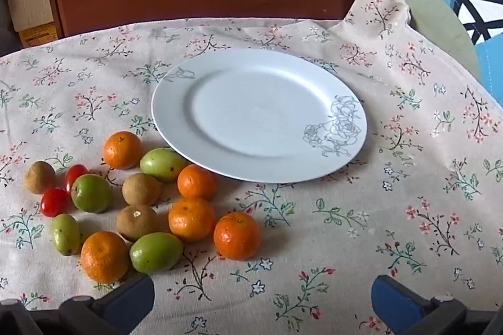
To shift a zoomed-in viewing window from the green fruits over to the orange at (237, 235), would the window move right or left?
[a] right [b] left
a
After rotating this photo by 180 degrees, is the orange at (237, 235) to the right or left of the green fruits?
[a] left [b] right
a
